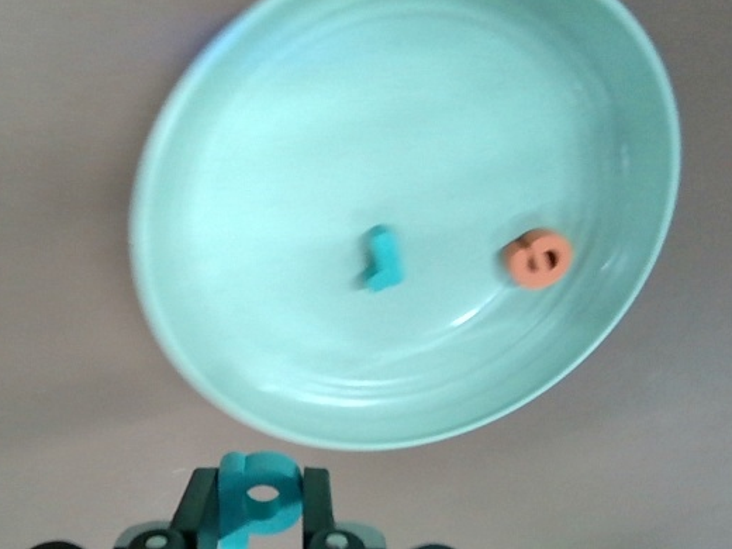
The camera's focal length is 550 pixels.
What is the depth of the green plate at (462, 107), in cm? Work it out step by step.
Actual span ≈ 19.3 cm
Opposite edges: (133, 206), (672, 206)
Span in the image = 672 - 133 = 539 px
Depth = focal length × actual span / span in the image = 550 × 19.3 / 539 = 19.7 cm
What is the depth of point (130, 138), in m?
0.192
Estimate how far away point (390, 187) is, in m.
0.209
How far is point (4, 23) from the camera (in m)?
0.170
